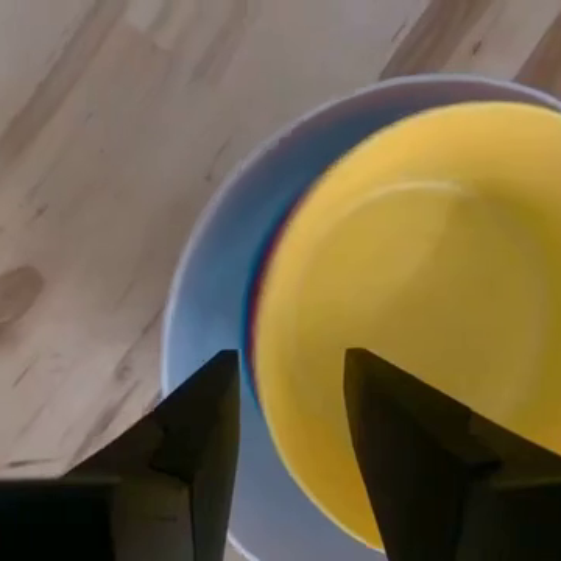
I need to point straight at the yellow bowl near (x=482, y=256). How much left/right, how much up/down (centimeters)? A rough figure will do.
Right by 6 cm / up by 1 cm
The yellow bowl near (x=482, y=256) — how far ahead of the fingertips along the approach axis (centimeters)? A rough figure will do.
Approx. 5 cm
